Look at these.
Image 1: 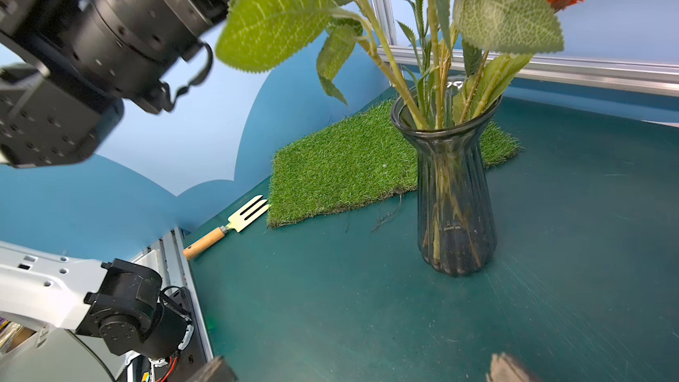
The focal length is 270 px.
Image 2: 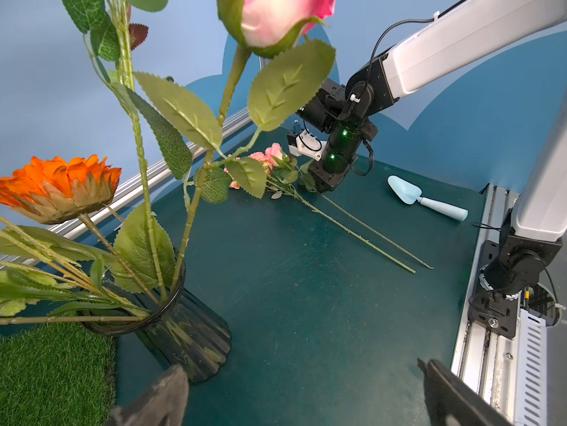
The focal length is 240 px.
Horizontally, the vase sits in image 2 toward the left.
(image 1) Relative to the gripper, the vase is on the right.
